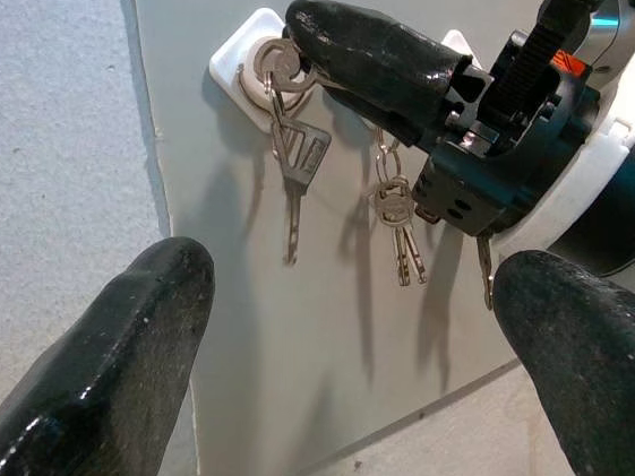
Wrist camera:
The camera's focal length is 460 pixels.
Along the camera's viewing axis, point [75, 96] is 16.8 centimeters out.
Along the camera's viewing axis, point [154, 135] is 18.4 centimeters out.
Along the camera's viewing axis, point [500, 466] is 37.0 centimeters out.
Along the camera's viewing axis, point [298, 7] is 15.3 centimeters out.
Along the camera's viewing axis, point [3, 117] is 15.8 centimeters out.
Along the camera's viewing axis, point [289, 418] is 24.0 centimeters out.
